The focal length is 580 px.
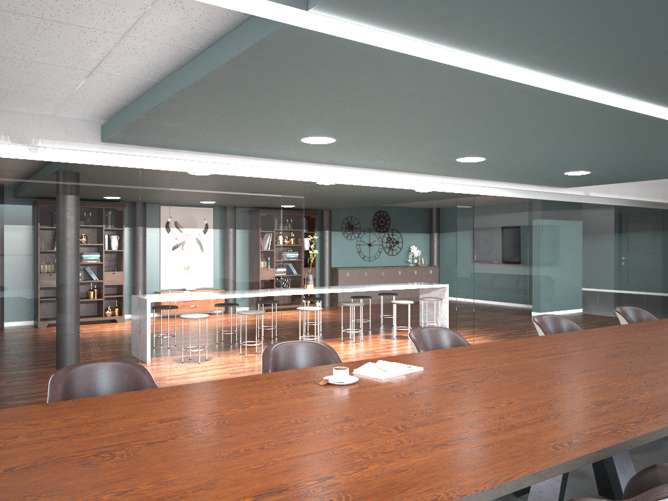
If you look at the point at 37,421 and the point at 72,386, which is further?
the point at 72,386

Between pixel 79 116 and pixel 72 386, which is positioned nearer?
pixel 72 386

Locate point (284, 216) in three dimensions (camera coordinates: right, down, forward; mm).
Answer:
(-450, -307, 5284)

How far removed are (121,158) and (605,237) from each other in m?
6.70

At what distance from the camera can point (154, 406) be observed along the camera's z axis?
2024 millimetres

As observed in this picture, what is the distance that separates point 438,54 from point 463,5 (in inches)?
16.6

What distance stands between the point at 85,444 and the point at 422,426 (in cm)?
99

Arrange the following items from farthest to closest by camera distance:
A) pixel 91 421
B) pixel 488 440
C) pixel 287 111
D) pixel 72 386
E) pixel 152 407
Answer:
pixel 287 111, pixel 72 386, pixel 152 407, pixel 91 421, pixel 488 440

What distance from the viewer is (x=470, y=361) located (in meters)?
2.82

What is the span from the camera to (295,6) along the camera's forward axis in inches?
73.2

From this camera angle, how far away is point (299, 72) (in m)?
2.55

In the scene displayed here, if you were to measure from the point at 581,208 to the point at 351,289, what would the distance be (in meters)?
3.32

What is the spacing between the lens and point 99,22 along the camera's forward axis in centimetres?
240

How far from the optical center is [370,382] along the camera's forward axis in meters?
2.38

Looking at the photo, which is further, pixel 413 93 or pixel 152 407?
pixel 413 93

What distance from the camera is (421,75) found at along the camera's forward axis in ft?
8.48

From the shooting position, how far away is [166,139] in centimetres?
414

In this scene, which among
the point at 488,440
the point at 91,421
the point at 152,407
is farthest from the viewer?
the point at 152,407

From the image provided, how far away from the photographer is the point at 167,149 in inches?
180

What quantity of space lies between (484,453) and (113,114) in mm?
3512

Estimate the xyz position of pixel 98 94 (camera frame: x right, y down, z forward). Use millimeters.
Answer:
(-1439, -952, 3541)

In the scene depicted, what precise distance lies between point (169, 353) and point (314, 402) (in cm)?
291

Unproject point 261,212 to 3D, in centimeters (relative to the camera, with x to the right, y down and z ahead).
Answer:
(-65, -33, 514)
